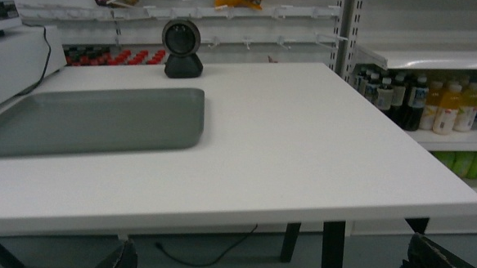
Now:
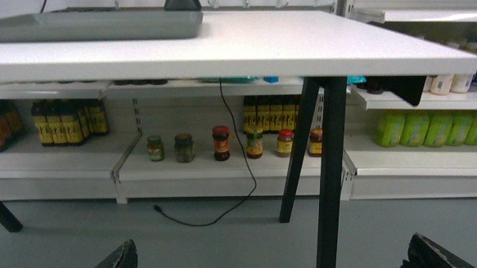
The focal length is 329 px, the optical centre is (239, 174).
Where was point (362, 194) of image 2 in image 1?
[363, 230]
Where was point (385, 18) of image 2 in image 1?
[388, 65]
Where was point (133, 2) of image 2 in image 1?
[134, 39]
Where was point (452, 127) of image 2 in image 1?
[453, 162]
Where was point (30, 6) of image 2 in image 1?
[30, 76]
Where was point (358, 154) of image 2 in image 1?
hidden
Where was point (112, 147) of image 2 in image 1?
hidden
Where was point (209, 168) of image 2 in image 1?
hidden
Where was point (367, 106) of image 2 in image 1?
hidden
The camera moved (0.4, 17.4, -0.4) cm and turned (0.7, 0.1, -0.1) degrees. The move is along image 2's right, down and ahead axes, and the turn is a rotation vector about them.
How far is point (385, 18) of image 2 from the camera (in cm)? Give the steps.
Match in image 1: (388, 65)
Lens distortion: small
Without the rotation = (388, 65) rotated by (-0.7, -0.1, 0.1) degrees = (387, 70)
Shift in y = 70 - 18 = 52 px
Pixels from centre = 70 - 174 = -104 px
Depth = (focal length · move down - pixels from centre · move ahead) / shift = (329 · 17.4 - (-104) · (-0.4)) / 52 = (5724.6 - 41.6) / 52 = 5683 / 52 = 109.3 cm
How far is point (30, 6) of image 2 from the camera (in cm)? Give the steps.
Match in image 1: (30, 76)
Lens distortion: small
Without the rotation = (30, 76) rotated by (-0.7, -0.1, 0.1) degrees = (30, 80)
Shift in y = 80 - 6 = 74 px
Pixels from centre = 80 - 174 = -94 px
Depth = (focal length · move down - pixels from centre · move ahead) / shift = (329 · 17.4 - (-94) · (-0.4)) / 74 = (5724.6 - 37.6) / 74 = 5687 / 74 = 76.9 cm
